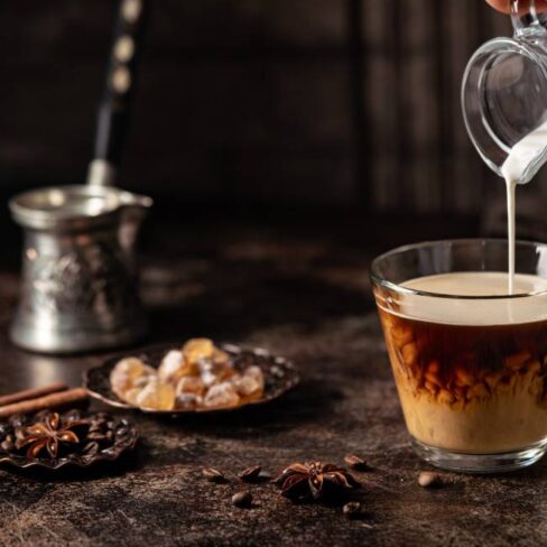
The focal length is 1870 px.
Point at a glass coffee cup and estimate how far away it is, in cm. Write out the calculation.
Location: (485, 344)
Endpoints: (434, 463), (530, 243)
Span in the image = √((530 − 434)² + (463 − 243)²) = 240 px
Real span ≈ 9.2 cm
Depth = focal length × real span / span in the image = 1870 × 9.2 / 240 = 71.7 cm
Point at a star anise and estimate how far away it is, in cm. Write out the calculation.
Location: (315, 481)
Endpoints: (274, 481), (359, 483)
Span in the image = √((359 − 274)² + (483 − 481)²) = 85 px
Real span ≈ 3.2 cm
Depth = focal length × real span / span in the image = 1870 × 3.2 / 85 = 70.4 cm
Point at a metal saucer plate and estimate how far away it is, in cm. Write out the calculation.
Location: (240, 360)
Endpoints: (83, 382), (296, 371)
Span in the image = √((296 − 83)² + (382 − 371)²) = 213 px
Real span ≈ 9.3 cm
Depth = focal length × real span / span in the image = 1870 × 9.3 / 213 = 81.6 cm
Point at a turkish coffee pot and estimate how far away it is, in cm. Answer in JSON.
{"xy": [90, 219], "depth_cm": 88.7}
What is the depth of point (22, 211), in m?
0.894
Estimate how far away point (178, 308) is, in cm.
97.0
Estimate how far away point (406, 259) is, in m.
0.758
